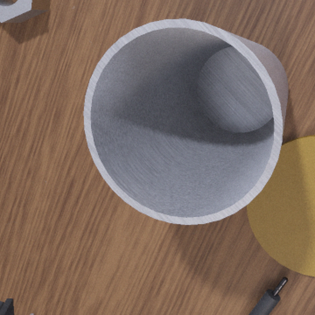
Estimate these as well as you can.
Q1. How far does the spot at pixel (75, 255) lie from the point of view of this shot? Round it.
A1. 38 centimetres

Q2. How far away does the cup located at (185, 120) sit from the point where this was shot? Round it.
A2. 29 centimetres

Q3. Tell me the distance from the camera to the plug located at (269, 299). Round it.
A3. 32 centimetres

